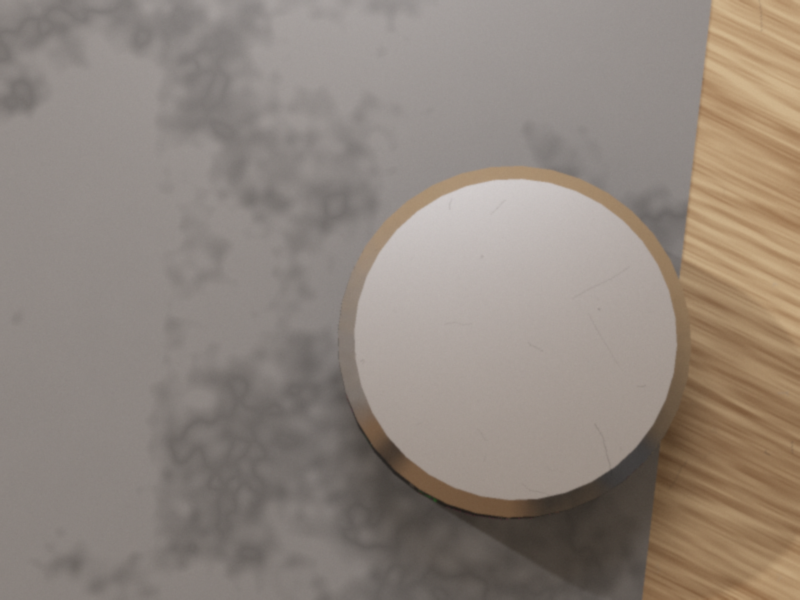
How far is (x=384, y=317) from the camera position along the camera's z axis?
485 millimetres

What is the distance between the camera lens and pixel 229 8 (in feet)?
1.740

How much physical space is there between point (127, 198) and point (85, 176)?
0.012 metres

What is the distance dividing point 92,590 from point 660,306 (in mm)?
159

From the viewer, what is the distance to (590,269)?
1.598ft

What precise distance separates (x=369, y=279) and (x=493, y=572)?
0.276 feet

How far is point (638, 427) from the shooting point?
0.482 m

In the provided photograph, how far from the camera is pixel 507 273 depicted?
0.487 m

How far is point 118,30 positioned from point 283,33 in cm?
4.3

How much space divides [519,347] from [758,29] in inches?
4.50

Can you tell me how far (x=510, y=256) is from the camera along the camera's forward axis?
48.7cm

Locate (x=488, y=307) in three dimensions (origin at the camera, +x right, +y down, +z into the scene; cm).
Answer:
(2.1, 0.2, 48.6)

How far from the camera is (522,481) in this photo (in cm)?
48.1

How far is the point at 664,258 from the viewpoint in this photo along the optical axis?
490 mm

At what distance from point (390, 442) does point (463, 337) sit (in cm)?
3.0

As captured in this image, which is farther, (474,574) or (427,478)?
(474,574)

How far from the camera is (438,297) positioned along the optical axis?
486 millimetres

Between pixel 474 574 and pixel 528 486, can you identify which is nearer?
pixel 528 486

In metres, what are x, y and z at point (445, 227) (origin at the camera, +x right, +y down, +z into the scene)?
(0.011, -0.017, 0.488)

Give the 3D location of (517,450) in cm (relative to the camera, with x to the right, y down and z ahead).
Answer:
(2.8, 3.6, 48.2)
